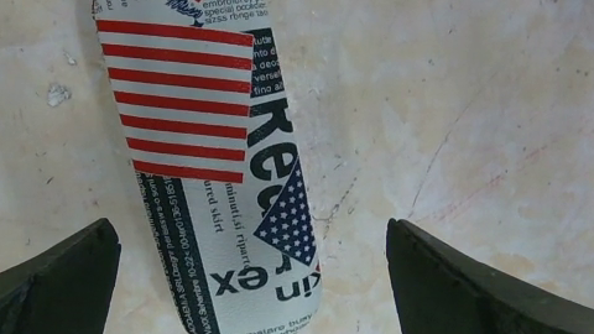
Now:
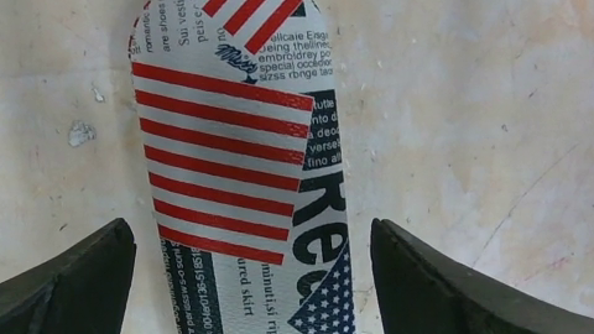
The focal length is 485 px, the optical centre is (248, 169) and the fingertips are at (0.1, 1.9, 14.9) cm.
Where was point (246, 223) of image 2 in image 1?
[207, 149]
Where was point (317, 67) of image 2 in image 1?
[253, 9]
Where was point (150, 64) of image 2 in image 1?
[111, 20]
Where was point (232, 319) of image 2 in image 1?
[205, 237]
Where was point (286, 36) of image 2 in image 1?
out of view
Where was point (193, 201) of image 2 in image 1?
[160, 134]
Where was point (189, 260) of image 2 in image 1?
[163, 188]
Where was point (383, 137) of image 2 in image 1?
[325, 78]
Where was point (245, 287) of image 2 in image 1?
[213, 206]
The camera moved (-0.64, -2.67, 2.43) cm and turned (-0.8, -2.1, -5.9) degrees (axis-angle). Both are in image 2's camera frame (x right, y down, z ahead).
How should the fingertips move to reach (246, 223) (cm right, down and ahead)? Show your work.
Match in image 1: (207, 149)
Lens distortion: small
Without the rotation = (207, 149) rotated by (0.8, 2.1, 5.9) degrees = (227, 139)
Shift in y = 139 - 223 = -84 px
Pixels from centre = 139 - 169 = -30 px
Depth = (focal length × move down - pixels from centre × move ahead) / shift = (485 × (-2.67) - (-30) × 2.43) / (-84) = (-1294.95 - (-72.9)) / (-84) = -1222.05 / (-84) = 14.5 cm
Right of the camera = (x - centre x) × depth / focal length = (246 - 248) × 14.5 / 485 = -0.1 cm
Down from the camera = (y - centre y) × depth / focal length = (223 - 169) × 14.5 / 485 = 1.6 cm
From the fingertips = (right, down, depth) - fingertips = (-0.1, 1.6, 14.5) - (0.1, 1.9, 14.9) = (-0.2, -0.3, -0.4) cm
Would the fingertips close on that exact spot? yes
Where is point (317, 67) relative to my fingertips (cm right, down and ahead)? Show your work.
Match in image 1: (253, 9)
Lens distortion: small
Without the rotation = (253, 9) rotated by (0.8, 2.1, 5.9) degrees = (288, 3)
Shift in y = 3 - 67 = -64 px
Pixels from centre = 3 - 169 = -166 px
Depth = (focal length × move down - pixels from centre × move ahead) / shift = (485 × (-2.67) - (-166) × 2.43) / (-64) = (-1294.95 - (-403.38)) / (-64) = -891.57 / (-64) = 13.9 cm
Right of the camera = (x - centre x) × depth / focal length = (317 - 248) × 13.9 / 485 = 2.0 cm
Down from the camera = (y - centre y) × depth / focal length = (67 - 169) × 13.9 / 485 = -2.9 cm
From the fingertips = (right, down, depth) - fingertips = (2.0, -2.9, 13.9) - (0.1, 1.9, 14.9) = (1.9, -4.8, -1.0) cm
Would the fingertips close on that exact spot? no
